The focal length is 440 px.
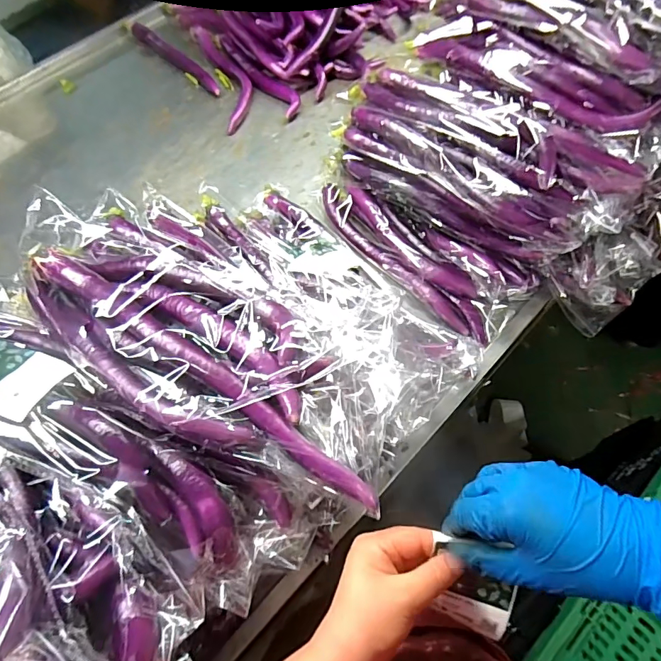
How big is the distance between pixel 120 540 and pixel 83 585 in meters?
0.04

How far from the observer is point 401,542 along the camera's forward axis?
30.9 cm

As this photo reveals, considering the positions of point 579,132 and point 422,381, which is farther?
point 579,132

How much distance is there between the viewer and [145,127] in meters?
0.83

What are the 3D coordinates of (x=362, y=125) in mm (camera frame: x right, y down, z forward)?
(43, -281, 601)

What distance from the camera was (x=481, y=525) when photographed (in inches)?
10.43

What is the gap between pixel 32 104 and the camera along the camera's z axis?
889 millimetres

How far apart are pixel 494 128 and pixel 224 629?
24.61 inches

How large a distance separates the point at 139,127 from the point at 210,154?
0.18 m

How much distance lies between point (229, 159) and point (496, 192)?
47.0 centimetres

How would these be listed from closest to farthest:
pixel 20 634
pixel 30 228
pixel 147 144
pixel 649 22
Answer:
1. pixel 20 634
2. pixel 30 228
3. pixel 649 22
4. pixel 147 144

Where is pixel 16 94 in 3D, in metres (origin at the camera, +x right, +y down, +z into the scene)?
(-0.622, -0.468, 0.868)

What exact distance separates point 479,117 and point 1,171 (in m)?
0.82

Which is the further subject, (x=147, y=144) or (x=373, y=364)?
(x=147, y=144)

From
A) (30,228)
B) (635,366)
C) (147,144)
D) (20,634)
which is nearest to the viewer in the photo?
(20,634)

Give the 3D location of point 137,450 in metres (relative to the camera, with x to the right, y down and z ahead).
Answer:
(-0.146, 0.090, 0.330)

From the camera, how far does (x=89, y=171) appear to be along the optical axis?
0.75 metres

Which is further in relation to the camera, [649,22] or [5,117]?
[5,117]

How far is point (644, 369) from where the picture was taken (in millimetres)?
1357

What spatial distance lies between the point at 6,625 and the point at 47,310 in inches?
8.93

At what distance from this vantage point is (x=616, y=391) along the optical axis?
1.35 metres

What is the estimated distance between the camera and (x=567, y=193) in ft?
1.67

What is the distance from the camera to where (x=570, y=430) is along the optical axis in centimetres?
131.1
